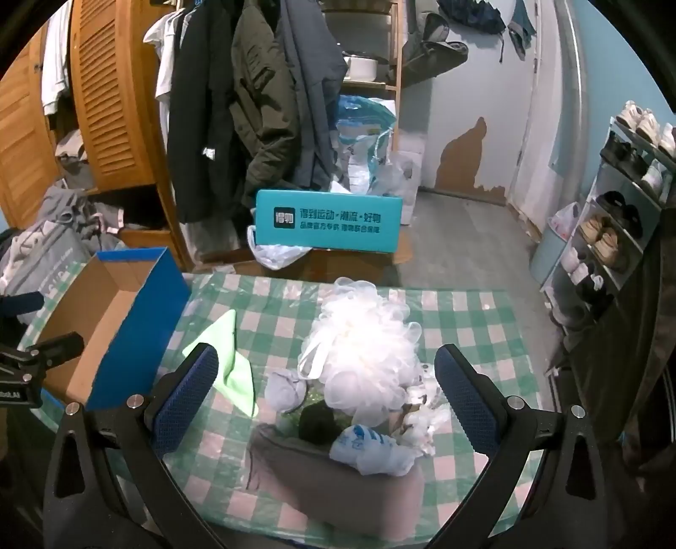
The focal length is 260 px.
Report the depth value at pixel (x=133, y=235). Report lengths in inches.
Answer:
Estimated at 35.1 in.
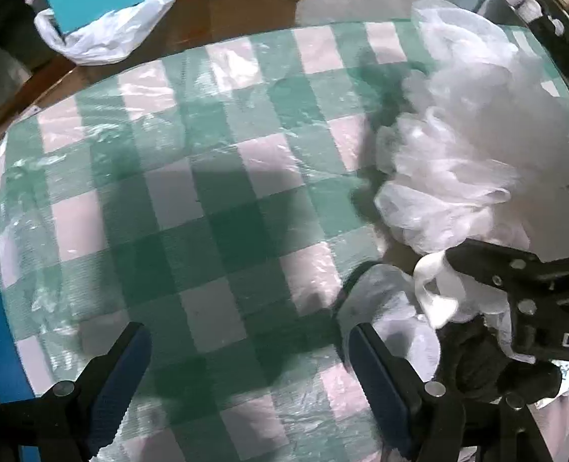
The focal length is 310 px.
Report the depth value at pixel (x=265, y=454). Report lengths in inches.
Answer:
Estimated at 5.5 in.
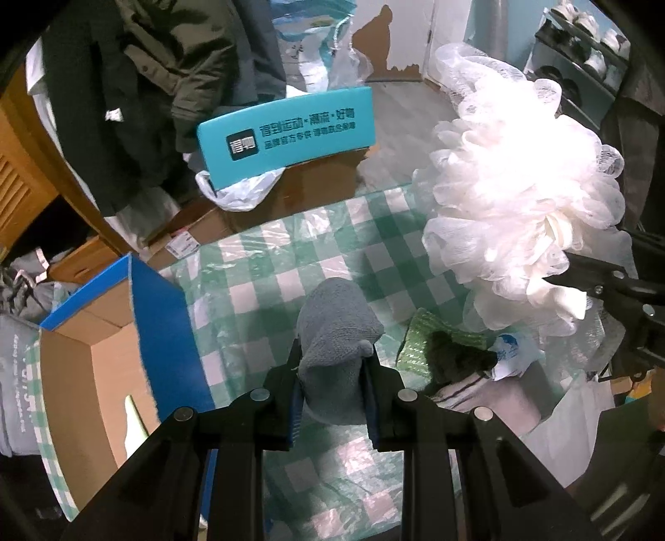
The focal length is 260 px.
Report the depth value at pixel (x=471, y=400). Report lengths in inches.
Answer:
Estimated at 7.9 in.
